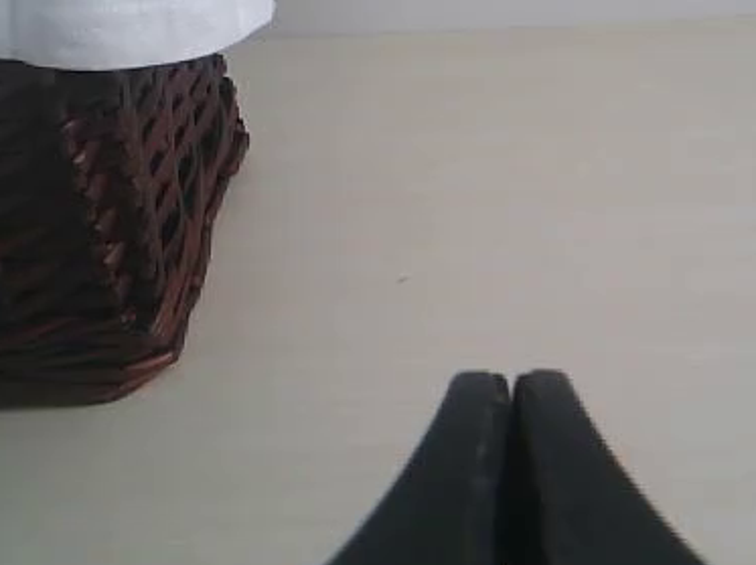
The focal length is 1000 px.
Prompt: To get the basket at (37,221) more centred, should the arm rotate the camera a bit left?
Response: yes

Prompt: For someone facing the lens head-on, which arm, right or left, would have to reach across their body to touch the basket at (37,221)?
Response: left

